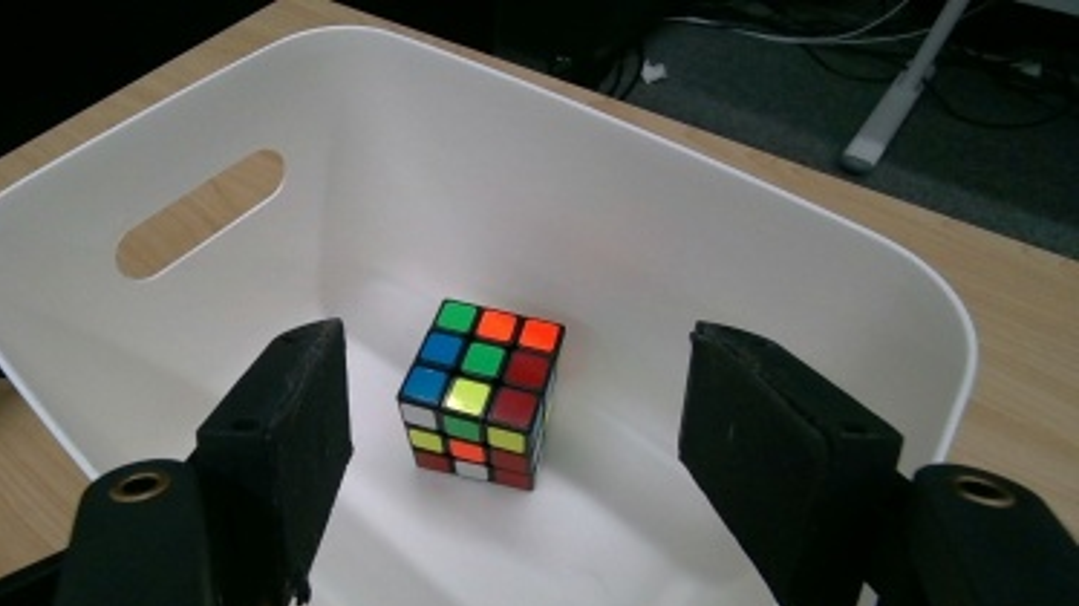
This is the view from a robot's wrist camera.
Input: Does `assert z(the oval handle cut-out) <= z(the cube @ (474,396))` pass, with z the distance along the camera's optical axis?
1. no 2. yes
Output: 1
Input: Is the strip of image to the left of the oval handle cut-out narrower than the strip to its right?
1. no 2. yes
Output: 2
Input: If this photo were printed on thin paper and held up to a light, would the cube @ (474,396) look to the right or left of the oval handle cut-out when seen from the front?
1. right 2. left
Output: 1
Input: With a depth crop keeping only points farther than some threshold, which of the oval handle cut-out or the cube @ (474,396) could be kept while the other is removed?
1. the cube 2. the oval handle cut-out
Output: 2
